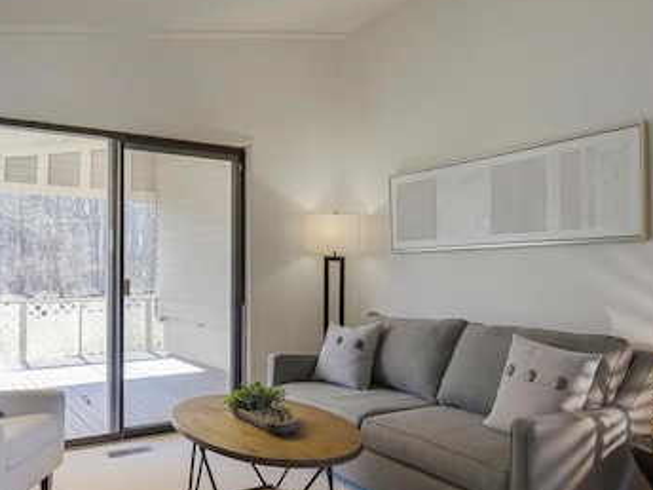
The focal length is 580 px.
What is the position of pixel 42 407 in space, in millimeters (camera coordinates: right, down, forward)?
(-1392, 799, 2738)

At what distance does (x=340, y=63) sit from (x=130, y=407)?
3172 mm

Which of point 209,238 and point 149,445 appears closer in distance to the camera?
point 149,445

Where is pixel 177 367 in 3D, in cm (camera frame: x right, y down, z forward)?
(-114, 95, 433)

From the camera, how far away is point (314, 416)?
8.70ft

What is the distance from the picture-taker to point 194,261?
172 inches

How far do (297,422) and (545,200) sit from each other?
1813 mm

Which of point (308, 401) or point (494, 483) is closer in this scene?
point (494, 483)

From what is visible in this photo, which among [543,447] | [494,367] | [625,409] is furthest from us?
[494,367]

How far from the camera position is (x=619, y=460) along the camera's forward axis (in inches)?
93.3

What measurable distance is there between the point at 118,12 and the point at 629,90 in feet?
9.42

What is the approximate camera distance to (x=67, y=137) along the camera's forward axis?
384cm

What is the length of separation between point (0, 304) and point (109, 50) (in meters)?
1.80

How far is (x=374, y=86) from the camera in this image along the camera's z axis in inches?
179

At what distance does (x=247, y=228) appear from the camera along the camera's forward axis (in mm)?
4400

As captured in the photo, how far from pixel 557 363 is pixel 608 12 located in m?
1.79

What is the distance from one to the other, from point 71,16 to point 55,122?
64 cm

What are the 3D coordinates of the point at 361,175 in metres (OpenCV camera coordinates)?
(0.27, -0.53, 4.62)

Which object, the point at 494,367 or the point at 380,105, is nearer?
the point at 494,367

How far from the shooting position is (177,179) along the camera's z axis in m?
4.28

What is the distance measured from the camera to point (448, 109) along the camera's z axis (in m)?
3.89

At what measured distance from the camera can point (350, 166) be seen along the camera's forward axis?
15.6ft

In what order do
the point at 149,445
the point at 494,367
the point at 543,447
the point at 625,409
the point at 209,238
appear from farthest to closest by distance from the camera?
the point at 209,238 → the point at 149,445 → the point at 494,367 → the point at 625,409 → the point at 543,447
